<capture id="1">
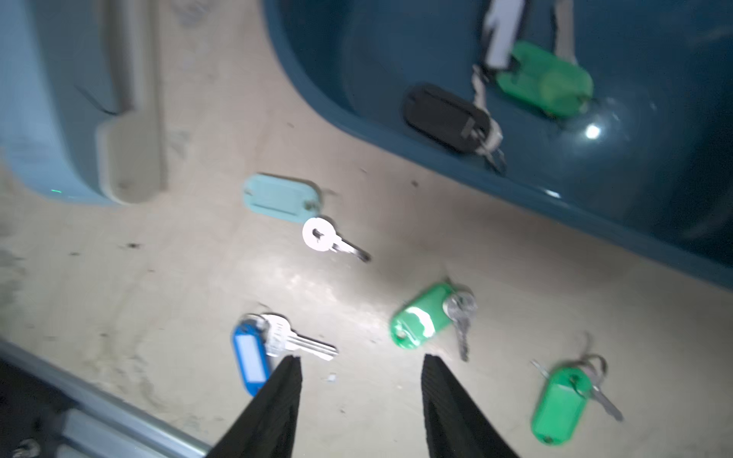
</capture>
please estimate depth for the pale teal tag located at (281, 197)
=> about 15.7 centimetres
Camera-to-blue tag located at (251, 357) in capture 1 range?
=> about 16.5 centimetres
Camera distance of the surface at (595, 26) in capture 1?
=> about 13.2 centimetres
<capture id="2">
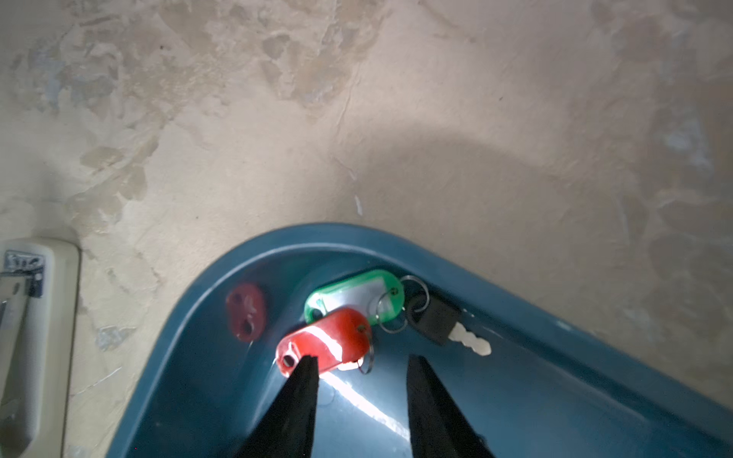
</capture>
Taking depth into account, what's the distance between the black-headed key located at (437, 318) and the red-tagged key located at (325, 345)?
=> about 5.2 centimetres
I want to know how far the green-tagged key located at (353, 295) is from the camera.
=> about 11.9 centimetres
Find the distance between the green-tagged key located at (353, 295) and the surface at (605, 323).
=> about 10.9 centimetres
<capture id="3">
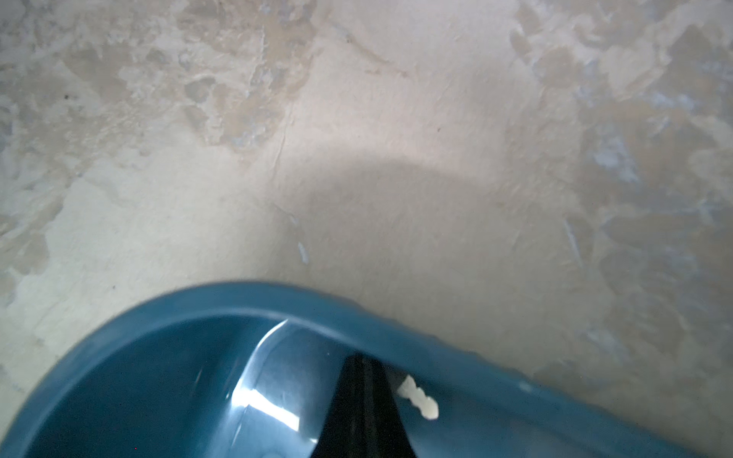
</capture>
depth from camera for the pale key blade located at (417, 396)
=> about 10.1 centimetres
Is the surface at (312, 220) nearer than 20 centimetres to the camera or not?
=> yes
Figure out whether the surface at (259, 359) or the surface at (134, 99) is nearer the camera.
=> the surface at (259, 359)
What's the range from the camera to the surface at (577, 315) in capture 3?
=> about 10.6 centimetres
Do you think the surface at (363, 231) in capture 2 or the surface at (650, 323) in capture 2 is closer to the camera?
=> the surface at (363, 231) in capture 2
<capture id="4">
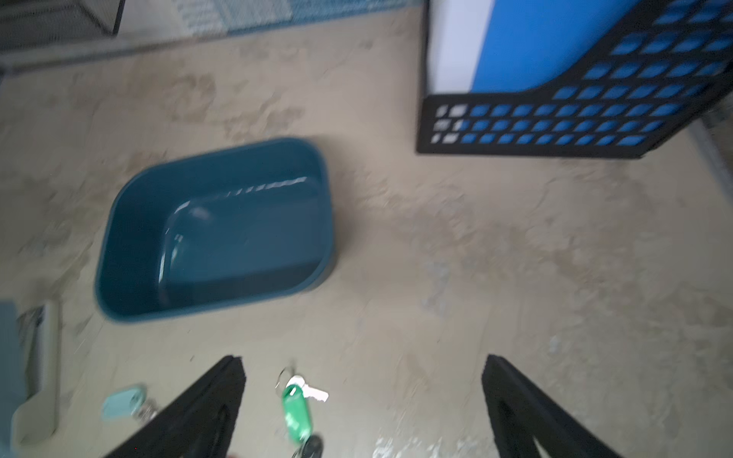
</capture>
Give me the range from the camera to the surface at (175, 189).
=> about 32.3 centimetres
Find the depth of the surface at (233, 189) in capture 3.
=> about 12.0 centimetres
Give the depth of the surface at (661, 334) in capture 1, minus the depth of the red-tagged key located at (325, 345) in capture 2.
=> 2.7 centimetres
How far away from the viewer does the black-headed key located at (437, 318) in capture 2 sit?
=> about 11.4 centimetres
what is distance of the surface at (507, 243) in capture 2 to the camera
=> about 11.6 centimetres
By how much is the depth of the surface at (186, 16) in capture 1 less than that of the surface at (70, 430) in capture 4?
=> 12.1 centimetres
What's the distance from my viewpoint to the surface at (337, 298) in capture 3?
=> about 11.1 centimetres
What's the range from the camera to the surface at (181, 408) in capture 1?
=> about 18.0 centimetres
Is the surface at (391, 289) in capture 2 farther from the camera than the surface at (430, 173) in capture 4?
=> no
